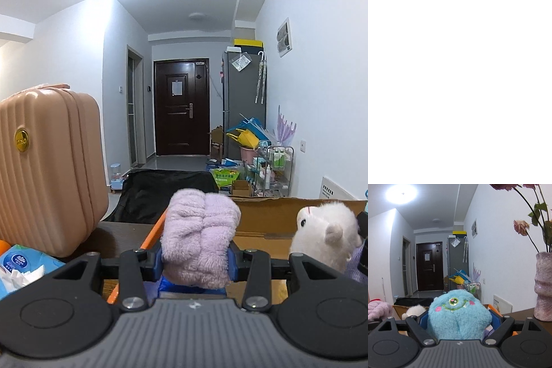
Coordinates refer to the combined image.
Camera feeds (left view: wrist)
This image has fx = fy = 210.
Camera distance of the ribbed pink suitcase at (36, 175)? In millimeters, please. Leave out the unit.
205
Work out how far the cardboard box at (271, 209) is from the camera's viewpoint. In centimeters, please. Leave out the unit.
29.6
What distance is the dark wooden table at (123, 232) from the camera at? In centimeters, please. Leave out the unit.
34.2
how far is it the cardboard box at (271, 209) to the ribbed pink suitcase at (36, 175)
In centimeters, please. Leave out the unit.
32.1
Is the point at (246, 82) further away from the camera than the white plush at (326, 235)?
yep
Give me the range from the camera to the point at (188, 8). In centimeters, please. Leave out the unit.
247.6
